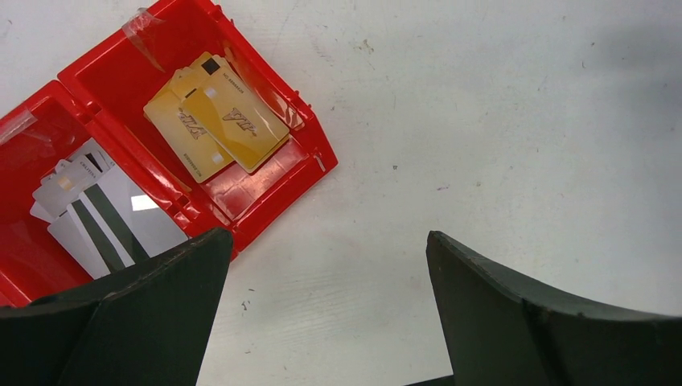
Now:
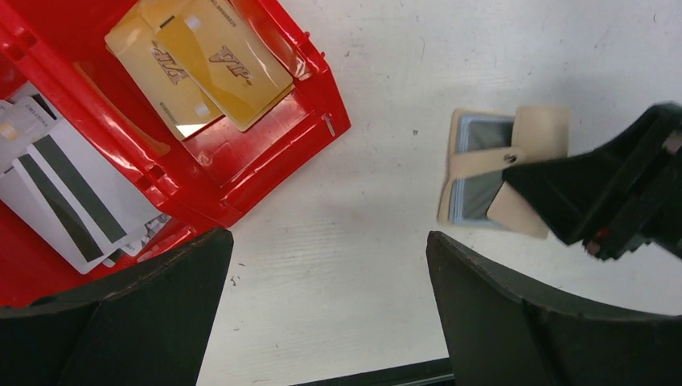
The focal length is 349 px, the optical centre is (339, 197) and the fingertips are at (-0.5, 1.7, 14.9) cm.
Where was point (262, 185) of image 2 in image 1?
[267, 214]
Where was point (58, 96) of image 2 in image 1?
[112, 147]
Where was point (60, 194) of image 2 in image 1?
[103, 232]
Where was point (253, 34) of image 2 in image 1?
[257, 98]
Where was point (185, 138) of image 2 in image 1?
[203, 181]
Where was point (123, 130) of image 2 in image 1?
[159, 170]
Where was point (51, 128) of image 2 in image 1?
[98, 178]
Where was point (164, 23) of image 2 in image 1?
[188, 94]
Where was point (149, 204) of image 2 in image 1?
[176, 230]
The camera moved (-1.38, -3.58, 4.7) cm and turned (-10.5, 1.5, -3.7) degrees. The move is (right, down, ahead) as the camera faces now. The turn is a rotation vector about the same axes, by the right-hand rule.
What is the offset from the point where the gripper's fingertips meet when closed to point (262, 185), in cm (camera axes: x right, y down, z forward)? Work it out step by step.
In image 1: (267, 214)
Lens distortion: small
Corrected for the turn = (267, 214) rotated by (10.5, -1.5, 3.7) degrees = (258, 145)
Shift in y = 145 - 185 = -40 px
Pixels from centre = 145 - 197 = -52 px
Depth = (focal length * move down - pixels from centre * move ahead) / shift = (349 * (-3.58) - (-52) * 4.7) / (-40) = (-1249.42 - (-244.4)) / (-40) = -1005.02 / (-40) = 25.1 cm
Right of the camera = (x - centre x) * depth / focal length = (262 - 339) * 25.1 / 349 = -5.5 cm
Down from the camera = (y - centre y) * depth / focal length = (185 - 197) * 25.1 / 349 = -0.9 cm
From the fingertips = (right, down, depth) - fingertips = (-5.5, -0.9, 25.1) - (-0.5, 1.7, 14.9) = (-5.0, -2.6, 10.2) cm
Would closing now pinch that exact spot? no
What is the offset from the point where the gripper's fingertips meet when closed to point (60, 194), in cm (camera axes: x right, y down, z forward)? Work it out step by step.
In image 1: (103, 232)
Lens distortion: small
Corrected for the turn = (103, 232) rotated by (10.5, -1.5, 3.7) degrees = (89, 152)
Shift in y = 152 - 194 = -42 px
Pixels from centre = 152 - 197 = -45 px
Depth = (focal length * move down - pixels from centre * move ahead) / shift = (349 * (-3.58) - (-45) * 4.7) / (-42) = (-1249.42 - (-211.5)) / (-42) = -1037.92 / (-42) = 24.7 cm
Right of the camera ≈ -20.0 cm
Down from the camera ≈ -0.2 cm
From the fingertips = (right, down, depth) - fingertips = (-20.0, -0.2, 24.7) - (-0.5, 1.7, 14.9) = (-19.5, -1.9, 9.8) cm
Would closing now pinch that exact spot? no
